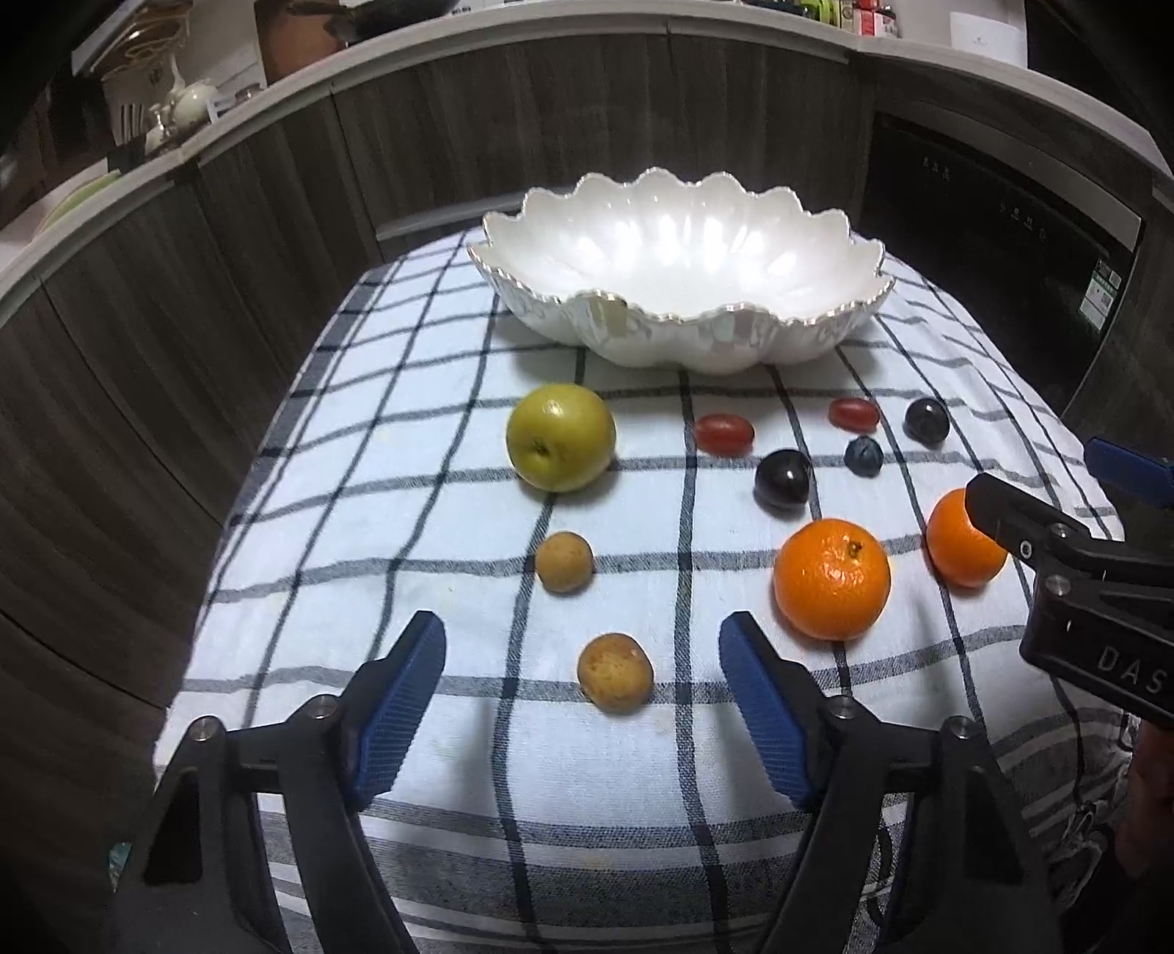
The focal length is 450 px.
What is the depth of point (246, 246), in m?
0.645
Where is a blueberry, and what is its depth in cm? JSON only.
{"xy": [927, 422], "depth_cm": 19.3}
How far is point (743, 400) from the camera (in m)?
0.235
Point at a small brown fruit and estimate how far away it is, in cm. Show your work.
Position in the image: (564, 564)
Edge pixels: (551, 536), (577, 588)
Apparent span = √((577 − 551)² + (588 − 536)²) = 58 px
Actual span ≈ 2.2 cm
Depth = focal length × actual span ÷ apparent span = 450 × 2.2 ÷ 58 = 17.1 cm
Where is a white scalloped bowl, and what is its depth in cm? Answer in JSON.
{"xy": [711, 276], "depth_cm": 31.7}
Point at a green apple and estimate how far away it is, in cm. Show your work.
Position in the image: (560, 432)
Edge pixels: (505, 438), (615, 438)
Apparent span = 615 − 505 = 110 px
Actual span ≈ 4.6 cm
Depth = focal length × actual span ÷ apparent span = 450 × 4.6 ÷ 110 = 18.8 cm
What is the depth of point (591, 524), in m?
0.195
